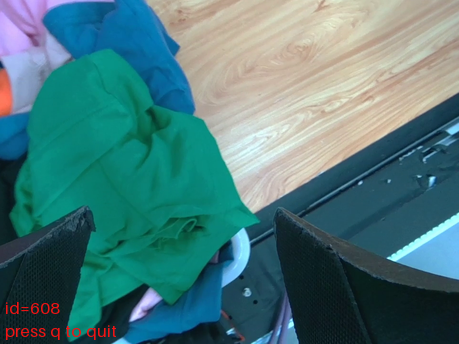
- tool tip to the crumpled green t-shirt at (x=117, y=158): 102 mm.
